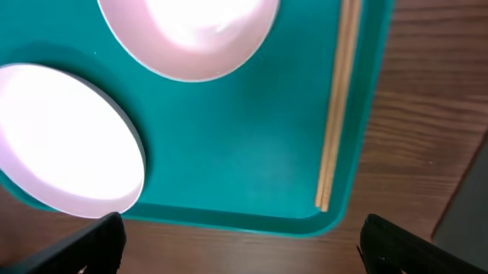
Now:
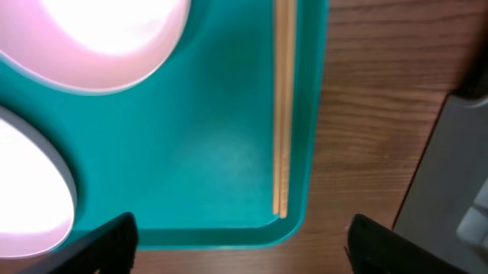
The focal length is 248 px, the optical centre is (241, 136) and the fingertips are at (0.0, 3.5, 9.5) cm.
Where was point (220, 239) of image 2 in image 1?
[262, 225]
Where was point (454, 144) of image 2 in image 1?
out of view
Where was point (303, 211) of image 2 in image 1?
[343, 208]
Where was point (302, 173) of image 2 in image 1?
[347, 172]
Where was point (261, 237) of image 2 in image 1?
[301, 227]
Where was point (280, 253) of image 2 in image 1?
[318, 247]
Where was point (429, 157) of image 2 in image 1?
[478, 168]
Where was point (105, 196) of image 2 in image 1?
[168, 174]
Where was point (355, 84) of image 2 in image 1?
[407, 91]
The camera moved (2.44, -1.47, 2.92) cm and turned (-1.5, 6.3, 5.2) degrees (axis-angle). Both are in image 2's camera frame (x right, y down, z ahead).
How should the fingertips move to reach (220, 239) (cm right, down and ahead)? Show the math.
Match in image 1: (262, 225)
Lens distortion: small
Without the rotation = (262, 225) rotated by (1.5, -6.3, -5.2) degrees = (242, 216)
Disparity in y = 216 - 239 = -23 px
Pixels from centre = 216 - 136 = 80 px
Depth = (focal length × move down - pixels from centre × move ahead) / disparity = (248 × (-1.47) - 80 × 2.92) / (-23) = (-364.56 - 233.6) / (-23) = -598.16 / (-23) = 26.0 cm
Right of the camera = (x - centre x) × depth / focal length = (220 - 241) × 26.0 / 248 = -2.2 cm
Down from the camera = (y - centre y) × depth / focal length = (239 - 136) × 26.0 / 248 = 10.8 cm
Offset = (right, down, depth) - fingertips = (-2.2, 10.8, 26.0) - (0.0, 3.5, 9.5) = (-2.2, 7.3, 16.5) cm
Is that point where the fingertips would close? no
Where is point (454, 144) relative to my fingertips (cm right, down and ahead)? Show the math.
Match in image 1: out of view, so can't triangulate
Depth ≈ 19.1 cm
Right of the camera ≈ 16.6 cm
Down from the camera ≈ 0.6 cm
Offset = (right, down, depth) - fingertips = (16.6, 0.6, 19.1) - (0.0, 3.5, 9.5) = (16.6, -2.9, 9.6) cm
Is that point where the fingertips would close? no
